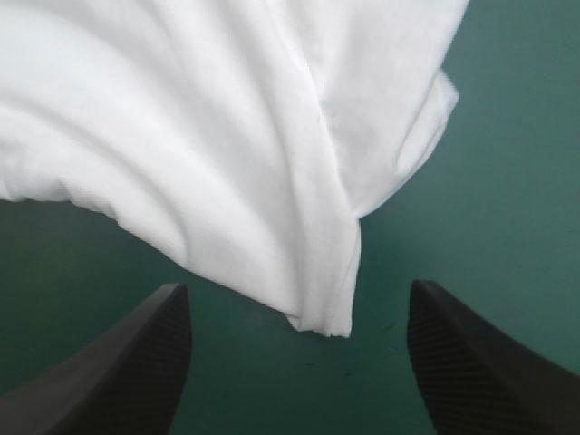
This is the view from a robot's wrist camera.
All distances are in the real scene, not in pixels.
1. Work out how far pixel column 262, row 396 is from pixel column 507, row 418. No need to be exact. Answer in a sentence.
Taking depth into account, pixel column 262, row 396 and pixel column 507, row 418 are 18 cm apart.
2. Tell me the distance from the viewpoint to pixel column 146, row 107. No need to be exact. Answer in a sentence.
From where the picture was taken, pixel column 146, row 107 is about 23 cm away.
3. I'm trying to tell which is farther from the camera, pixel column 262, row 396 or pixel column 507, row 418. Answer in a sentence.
Checking pixel column 262, row 396 against pixel column 507, row 418, the farther from the camera turns out to be pixel column 262, row 396.
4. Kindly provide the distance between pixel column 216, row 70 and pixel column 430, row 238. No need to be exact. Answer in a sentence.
Pixel column 216, row 70 and pixel column 430, row 238 are 14 cm apart.
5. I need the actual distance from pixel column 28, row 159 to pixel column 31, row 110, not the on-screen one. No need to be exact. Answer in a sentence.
Going straight from pixel column 28, row 159 to pixel column 31, row 110 covers 3 cm.
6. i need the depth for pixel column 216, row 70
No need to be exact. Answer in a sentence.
In camera coordinates, pixel column 216, row 70 has a depth of 23 cm.
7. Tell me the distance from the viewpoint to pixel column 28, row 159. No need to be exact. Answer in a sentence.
From where the picture was taken, pixel column 28, row 159 is about 24 cm away.
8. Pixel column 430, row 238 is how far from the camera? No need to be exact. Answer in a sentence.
The picture puts pixel column 430, row 238 at a depth of 22 cm.
